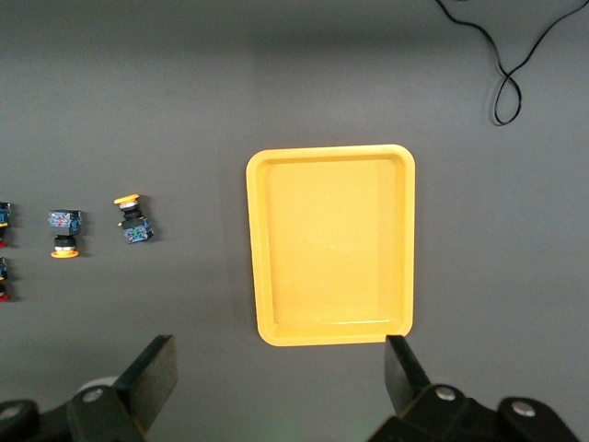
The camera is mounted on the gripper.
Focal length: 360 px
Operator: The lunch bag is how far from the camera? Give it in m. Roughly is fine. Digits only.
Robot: can't see any lunch bag
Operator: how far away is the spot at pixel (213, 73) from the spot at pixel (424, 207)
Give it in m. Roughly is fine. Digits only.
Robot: 0.41
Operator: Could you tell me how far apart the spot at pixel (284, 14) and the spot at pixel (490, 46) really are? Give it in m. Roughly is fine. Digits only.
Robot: 0.32
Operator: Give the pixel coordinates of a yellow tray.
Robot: (331, 153)
